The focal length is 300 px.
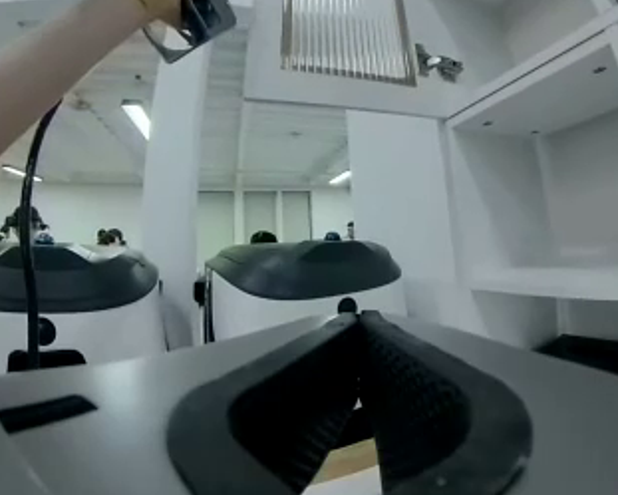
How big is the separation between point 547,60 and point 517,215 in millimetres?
270

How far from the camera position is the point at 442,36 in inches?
15.73

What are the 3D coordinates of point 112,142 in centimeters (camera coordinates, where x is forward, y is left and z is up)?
(368.4, 273.9, 128.2)

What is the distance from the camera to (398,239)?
100.7cm

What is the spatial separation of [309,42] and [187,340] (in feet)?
4.360

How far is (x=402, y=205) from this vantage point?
95.8 centimetres

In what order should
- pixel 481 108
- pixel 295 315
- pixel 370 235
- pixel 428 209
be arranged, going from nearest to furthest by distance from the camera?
1. pixel 481 108
2. pixel 295 315
3. pixel 428 209
4. pixel 370 235

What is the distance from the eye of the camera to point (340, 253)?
0.742m

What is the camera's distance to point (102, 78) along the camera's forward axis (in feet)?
7.732

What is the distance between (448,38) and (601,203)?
1.278 ft

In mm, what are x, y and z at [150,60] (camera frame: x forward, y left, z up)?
(2147, 1426, 1491)

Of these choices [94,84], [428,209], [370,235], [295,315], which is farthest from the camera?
[94,84]

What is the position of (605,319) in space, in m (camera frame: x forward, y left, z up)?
(0.366, -0.469, -0.151)

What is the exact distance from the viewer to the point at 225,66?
2.286 meters

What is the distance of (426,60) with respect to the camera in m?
0.388

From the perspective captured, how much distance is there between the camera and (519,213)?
422mm

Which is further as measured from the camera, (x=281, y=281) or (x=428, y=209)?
(x=428, y=209)

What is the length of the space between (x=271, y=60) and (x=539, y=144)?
489 mm

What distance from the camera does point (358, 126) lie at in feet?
4.231

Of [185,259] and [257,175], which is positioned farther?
[257,175]

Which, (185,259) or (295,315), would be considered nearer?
(295,315)

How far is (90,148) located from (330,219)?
12.132ft

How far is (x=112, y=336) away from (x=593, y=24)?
2.985ft
